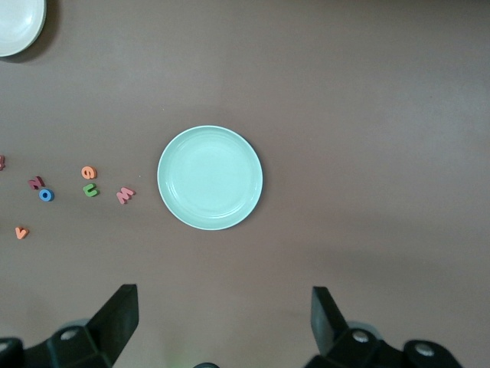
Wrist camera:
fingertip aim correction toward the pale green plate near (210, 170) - Left: 56 mm, then up: 40 mm
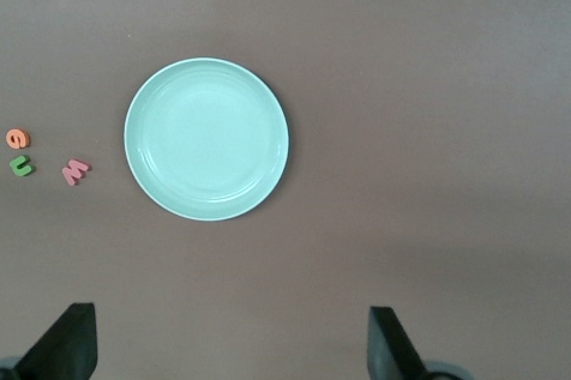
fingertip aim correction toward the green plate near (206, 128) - Left: 59 mm, then up: 36 mm
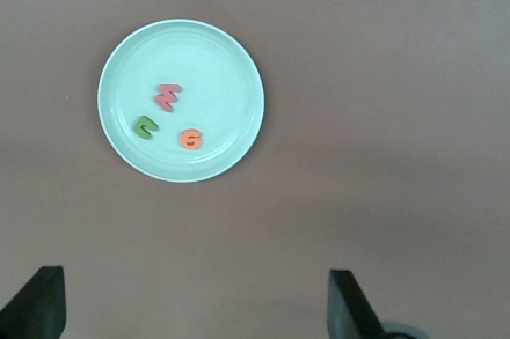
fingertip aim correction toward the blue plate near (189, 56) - Left: 34 mm, then up: 88 mm
